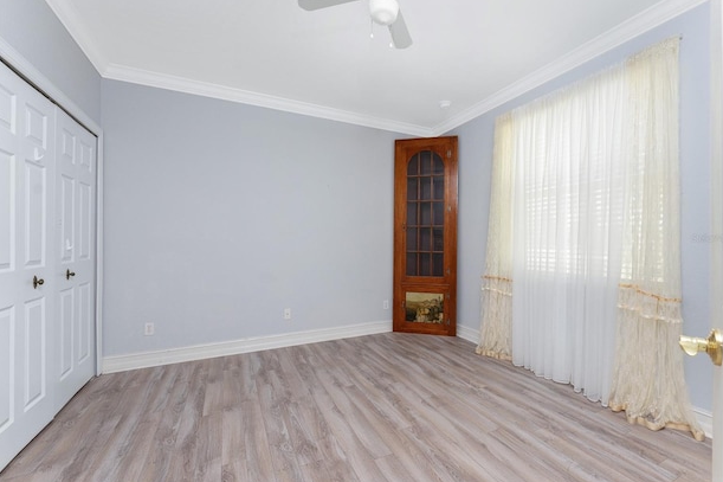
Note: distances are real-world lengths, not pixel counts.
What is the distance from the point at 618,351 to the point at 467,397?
3.63 ft

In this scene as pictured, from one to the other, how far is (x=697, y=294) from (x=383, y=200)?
2.94 metres

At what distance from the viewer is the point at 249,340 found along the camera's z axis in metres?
3.41

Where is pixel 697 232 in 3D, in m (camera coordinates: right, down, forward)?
(2.08, -0.05, 2.02)

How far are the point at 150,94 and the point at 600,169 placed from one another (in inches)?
156

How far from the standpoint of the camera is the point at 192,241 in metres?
3.17

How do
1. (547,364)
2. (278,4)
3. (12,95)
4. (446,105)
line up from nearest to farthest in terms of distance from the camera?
(12,95), (278,4), (547,364), (446,105)

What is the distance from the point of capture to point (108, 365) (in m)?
2.82

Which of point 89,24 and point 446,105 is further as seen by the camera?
point 446,105

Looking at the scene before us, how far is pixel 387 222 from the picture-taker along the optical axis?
4209 mm

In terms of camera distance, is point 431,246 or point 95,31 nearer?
point 95,31

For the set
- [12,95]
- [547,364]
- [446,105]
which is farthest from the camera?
[446,105]

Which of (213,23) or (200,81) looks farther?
(200,81)

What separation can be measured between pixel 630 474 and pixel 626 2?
9.27 ft

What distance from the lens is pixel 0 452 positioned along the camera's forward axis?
1.61 metres

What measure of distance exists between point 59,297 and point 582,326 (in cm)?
391

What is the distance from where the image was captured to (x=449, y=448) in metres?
1.88

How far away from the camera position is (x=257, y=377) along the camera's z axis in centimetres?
280

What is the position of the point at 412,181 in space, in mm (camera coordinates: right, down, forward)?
(674, -792, 4262)

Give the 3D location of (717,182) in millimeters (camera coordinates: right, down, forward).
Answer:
(794, -130, 728)

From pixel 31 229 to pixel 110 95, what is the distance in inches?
64.4

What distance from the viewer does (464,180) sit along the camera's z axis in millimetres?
3986

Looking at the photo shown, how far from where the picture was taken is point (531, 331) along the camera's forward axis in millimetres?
2988
